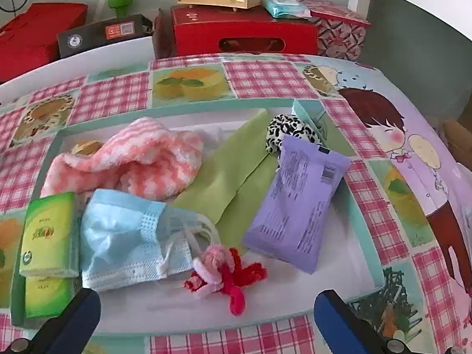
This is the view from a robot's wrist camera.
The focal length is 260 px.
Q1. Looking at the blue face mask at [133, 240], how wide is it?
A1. approx. 59 millimeters

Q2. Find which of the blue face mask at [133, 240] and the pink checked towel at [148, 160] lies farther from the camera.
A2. the pink checked towel

